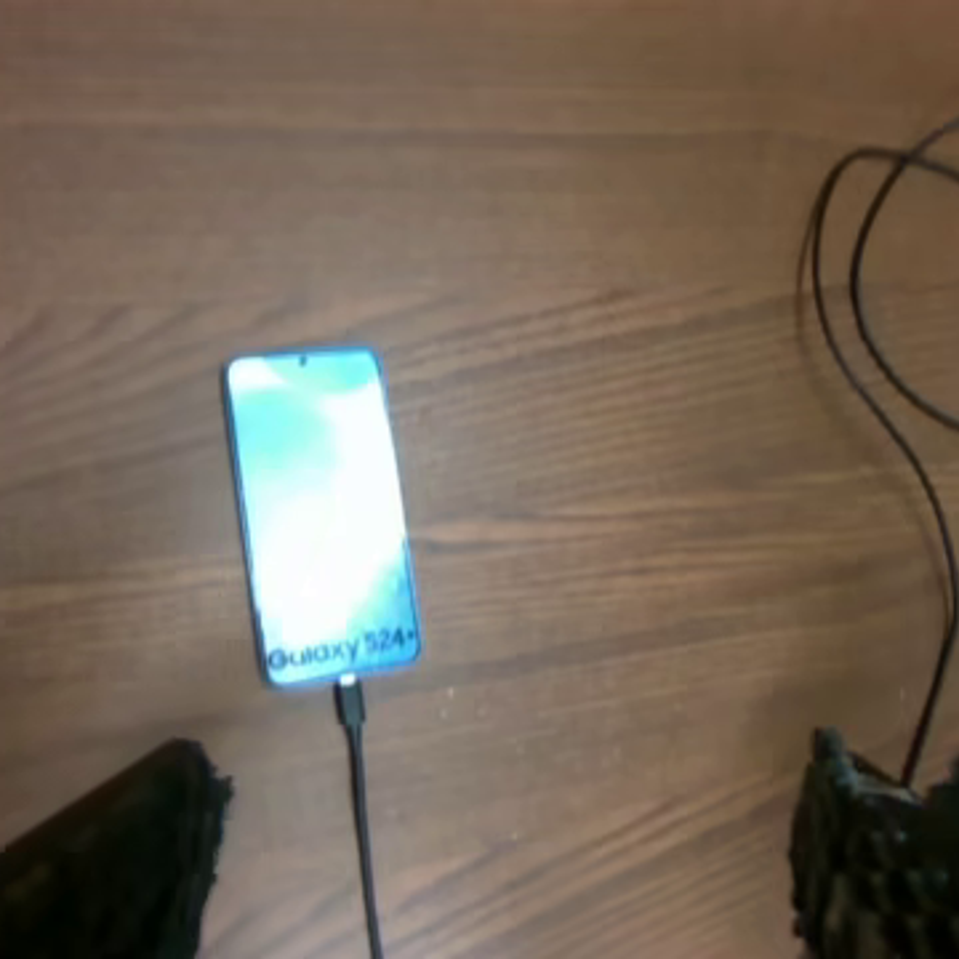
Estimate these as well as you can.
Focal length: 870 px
[request] What's the along-axis gap between the gripper tips and the phone seen at (331,576), in cm? Say it as you would aloud.
[reply] twenty-eight centimetres
[request] Relative to the hand, does the phone seen at (331,576) fall on the left or right?
[reply] left
